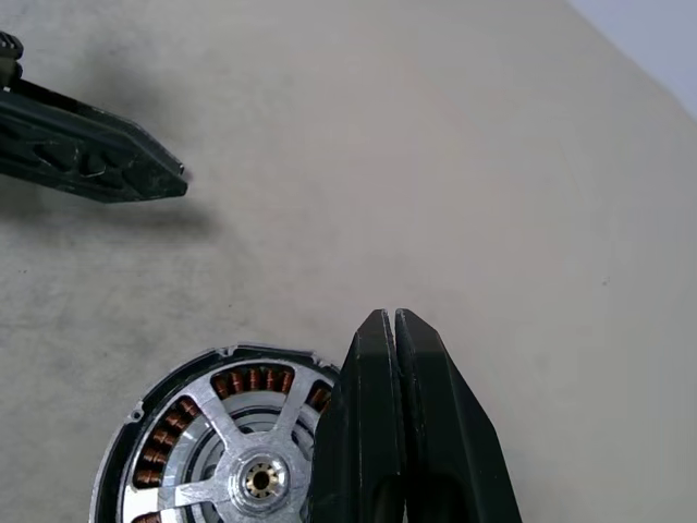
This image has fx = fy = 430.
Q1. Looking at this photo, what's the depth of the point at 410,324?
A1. 88 mm

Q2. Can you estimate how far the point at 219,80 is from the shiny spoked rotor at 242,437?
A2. 235 mm

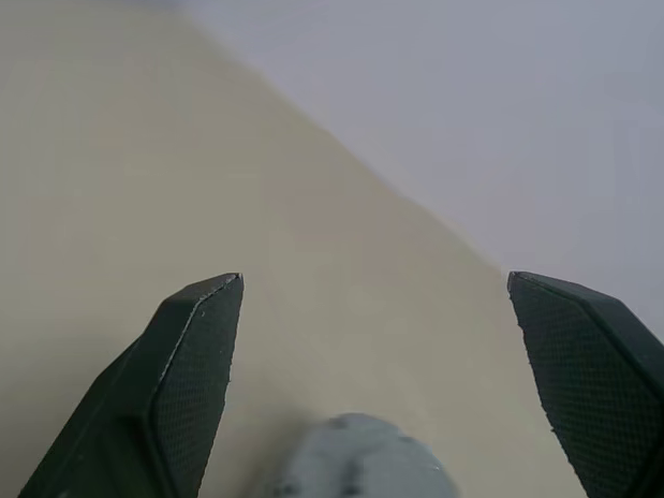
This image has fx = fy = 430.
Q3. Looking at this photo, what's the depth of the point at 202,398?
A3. 75 mm

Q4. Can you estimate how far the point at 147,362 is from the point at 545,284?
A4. 75 mm

